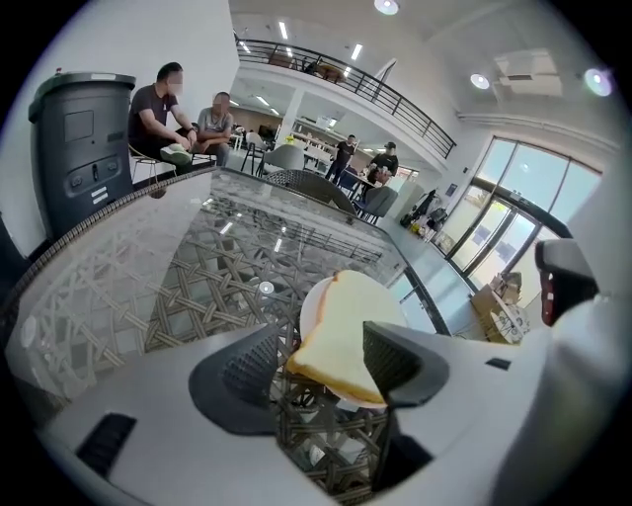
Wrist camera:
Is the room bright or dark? Bright
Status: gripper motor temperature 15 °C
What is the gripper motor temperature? The gripper motor temperature is 15 °C.
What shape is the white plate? The white plate is round.
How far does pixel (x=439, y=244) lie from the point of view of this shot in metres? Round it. 3.94
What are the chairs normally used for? Sitting on
